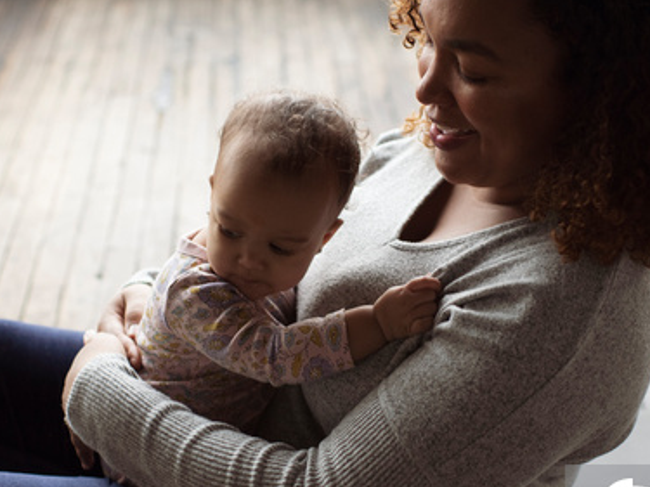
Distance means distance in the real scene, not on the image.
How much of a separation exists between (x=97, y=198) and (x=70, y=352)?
1.88 metres

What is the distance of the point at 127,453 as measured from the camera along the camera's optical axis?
4.48 ft

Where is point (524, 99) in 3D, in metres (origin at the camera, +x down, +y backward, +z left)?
(-0.16, -1.29, -0.23)

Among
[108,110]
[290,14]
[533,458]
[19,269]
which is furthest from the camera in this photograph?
[290,14]

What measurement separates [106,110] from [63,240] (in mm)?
1050

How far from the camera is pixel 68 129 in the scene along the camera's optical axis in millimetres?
3992

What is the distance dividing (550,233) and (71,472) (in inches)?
31.1

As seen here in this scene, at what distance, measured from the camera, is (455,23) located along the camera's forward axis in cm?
129

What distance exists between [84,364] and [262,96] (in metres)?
0.42

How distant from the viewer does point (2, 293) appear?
295 centimetres

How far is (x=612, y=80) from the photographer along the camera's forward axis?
1231mm

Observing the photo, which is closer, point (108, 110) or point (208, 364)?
point (208, 364)

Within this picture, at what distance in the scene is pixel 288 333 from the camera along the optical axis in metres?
1.37

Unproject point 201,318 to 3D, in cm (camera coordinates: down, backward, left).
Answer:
(9, -142, 15)

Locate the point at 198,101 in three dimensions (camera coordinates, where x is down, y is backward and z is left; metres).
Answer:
(-0.53, -4.24, 0.47)

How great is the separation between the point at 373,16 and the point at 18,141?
6.47 ft

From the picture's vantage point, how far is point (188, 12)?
17.2 feet

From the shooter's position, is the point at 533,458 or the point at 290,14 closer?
the point at 533,458

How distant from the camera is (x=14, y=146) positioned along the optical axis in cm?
385

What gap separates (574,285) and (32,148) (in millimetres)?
2930

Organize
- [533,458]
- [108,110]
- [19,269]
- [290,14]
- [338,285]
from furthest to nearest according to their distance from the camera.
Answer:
[290,14] → [108,110] → [19,269] → [338,285] → [533,458]

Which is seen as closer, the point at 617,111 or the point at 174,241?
the point at 617,111

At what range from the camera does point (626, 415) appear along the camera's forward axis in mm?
1277
